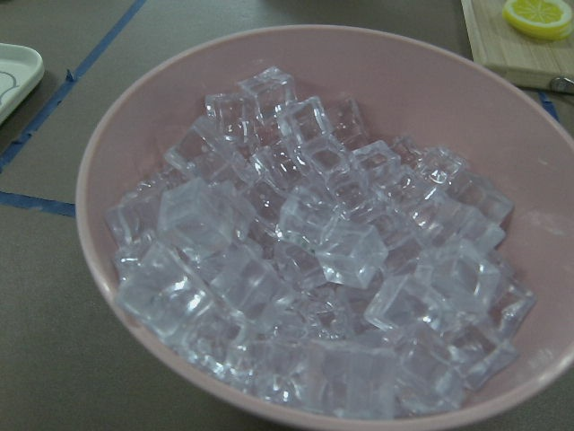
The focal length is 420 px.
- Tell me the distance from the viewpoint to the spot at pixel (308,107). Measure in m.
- 0.234m
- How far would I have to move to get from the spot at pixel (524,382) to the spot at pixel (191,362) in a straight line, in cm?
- 10.2cm
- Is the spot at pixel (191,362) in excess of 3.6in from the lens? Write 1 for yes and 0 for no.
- 1
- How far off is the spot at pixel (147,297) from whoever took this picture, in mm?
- 134mm
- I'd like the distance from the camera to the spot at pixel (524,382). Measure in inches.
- 5.0in
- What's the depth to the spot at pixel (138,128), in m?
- 0.199m
